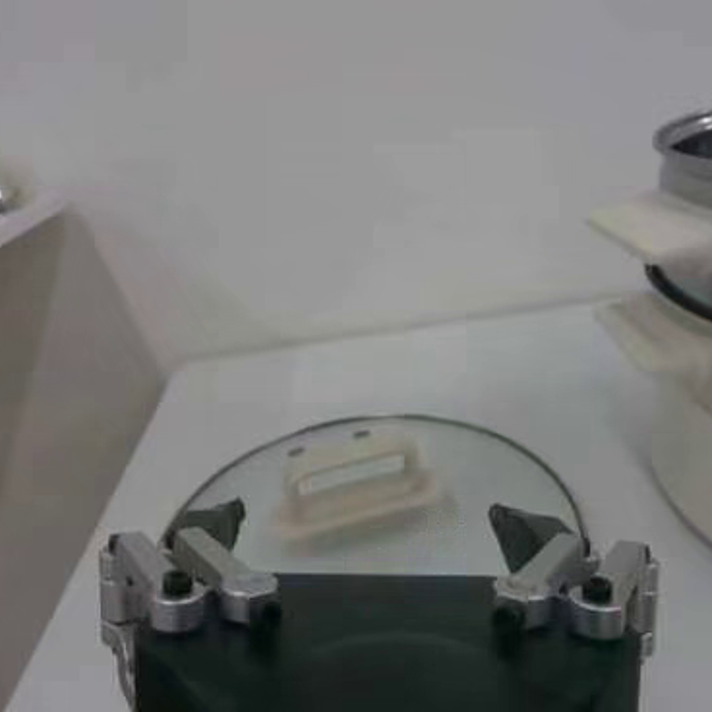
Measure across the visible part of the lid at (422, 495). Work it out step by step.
True size: about 27.3 cm
Endpoints: (198, 492), (571, 497)
Size in pixels = sqrt((571 - 198)^2 + (497 - 492)^2) = 373 px
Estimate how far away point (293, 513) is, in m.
0.401
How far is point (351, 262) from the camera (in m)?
0.672
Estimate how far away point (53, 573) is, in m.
0.855
